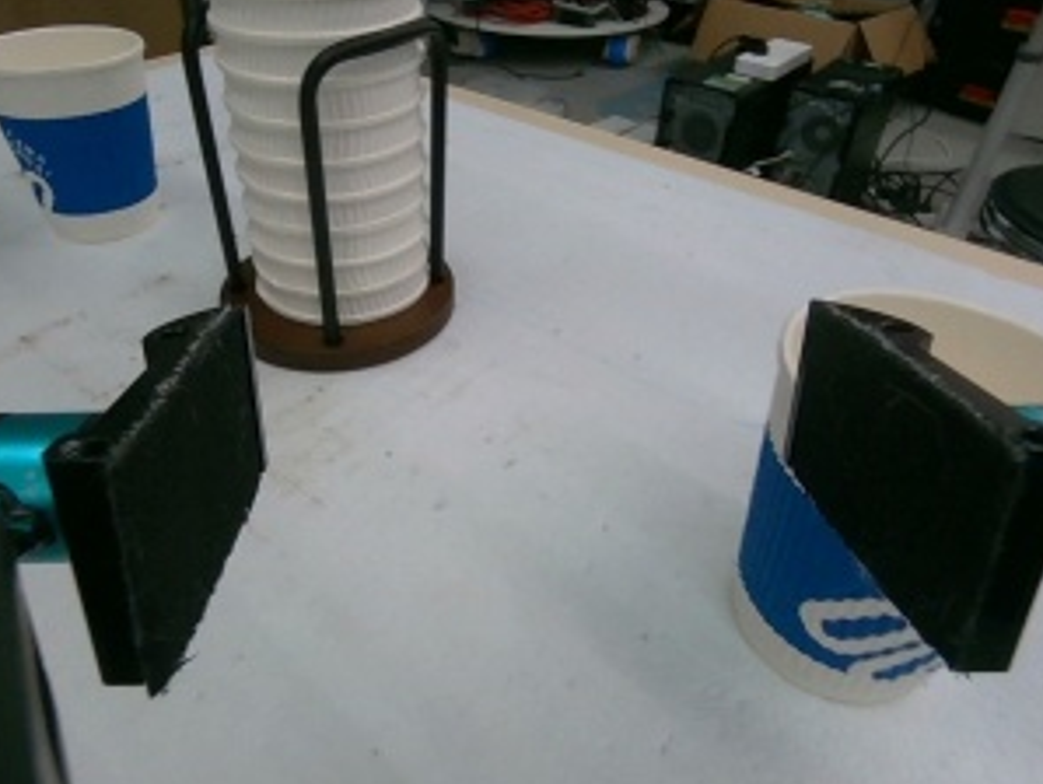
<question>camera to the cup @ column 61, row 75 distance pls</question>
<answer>0.340 m</answer>
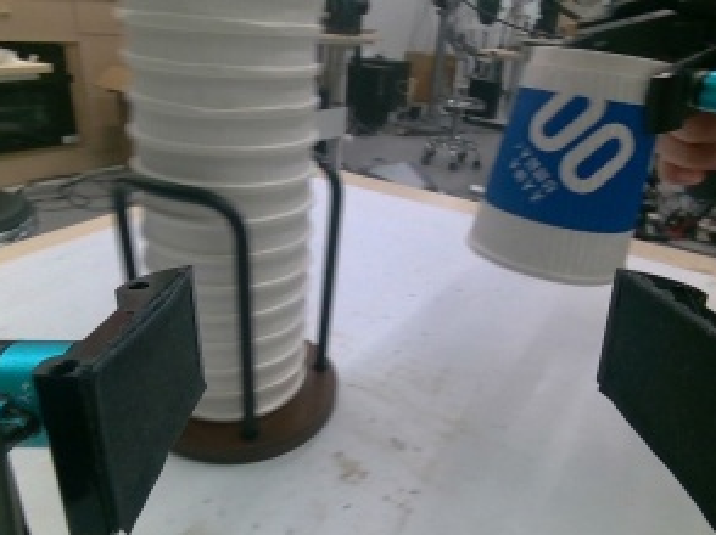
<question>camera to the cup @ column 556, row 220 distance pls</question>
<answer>0.220 m</answer>
